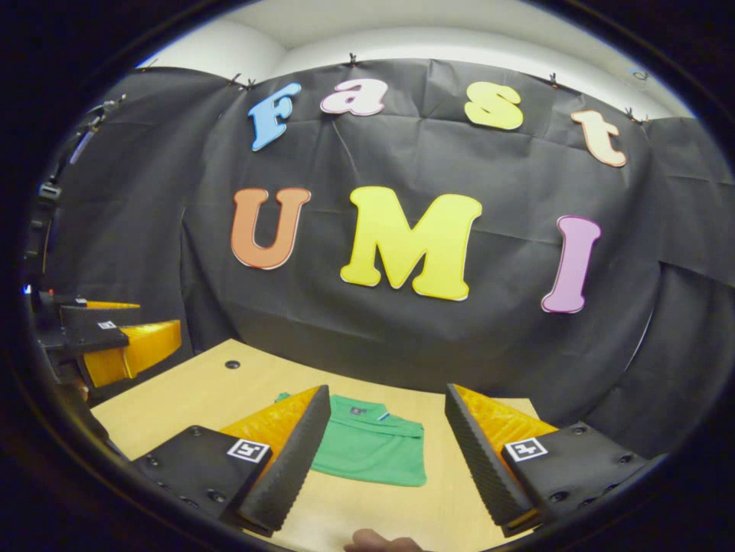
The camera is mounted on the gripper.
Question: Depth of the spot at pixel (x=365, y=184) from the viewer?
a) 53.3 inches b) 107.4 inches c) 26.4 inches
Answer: c) 26.4 inches

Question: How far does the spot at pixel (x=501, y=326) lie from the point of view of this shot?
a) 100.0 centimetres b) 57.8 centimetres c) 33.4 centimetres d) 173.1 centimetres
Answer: b) 57.8 centimetres

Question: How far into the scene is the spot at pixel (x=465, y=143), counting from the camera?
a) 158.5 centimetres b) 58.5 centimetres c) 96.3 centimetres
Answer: b) 58.5 centimetres

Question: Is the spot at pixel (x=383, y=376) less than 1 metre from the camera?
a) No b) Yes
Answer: b) Yes

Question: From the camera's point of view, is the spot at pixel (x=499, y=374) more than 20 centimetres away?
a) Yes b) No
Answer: a) Yes

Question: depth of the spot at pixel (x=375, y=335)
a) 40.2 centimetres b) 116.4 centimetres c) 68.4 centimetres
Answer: c) 68.4 centimetres

